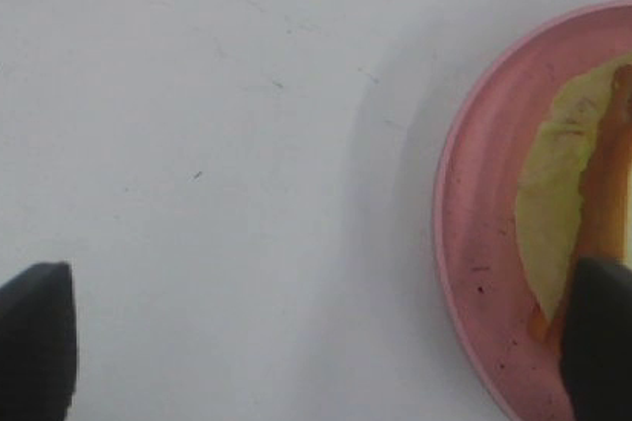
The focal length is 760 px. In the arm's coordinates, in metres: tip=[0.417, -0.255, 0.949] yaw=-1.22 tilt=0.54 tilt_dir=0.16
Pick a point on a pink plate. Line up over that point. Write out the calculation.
Pink plate: pixel (490, 299)
Spot straight below the gripper: (254, 271)
Gap right in the picture ≈ 0.100 m
Gap up in the picture ≈ -0.011 m
Picture right, in the arm's axes = (cos(yaw), sin(yaw)) = (cos(-1.22), sin(-1.22)) = (0.344, -0.939)
Picture up, in the arm's axes = (-sin(yaw), cos(yaw)) = (0.939, 0.344)
Move = gap right × picture right + gap up × picture up = 0.100 × (0.344, -0.939) + (-0.011) × (0.939, 0.344) = (0.024, -0.098) m
New position = tip + move = (0.417, -0.255) + (0.024, -0.098) = (0.441, -0.353) m
Distance to move = √(0.024² + (-0.098)²) = 0.101 m
Lined up before the move (within 0.02 m)? 0.101 ≥ 0.02, so no
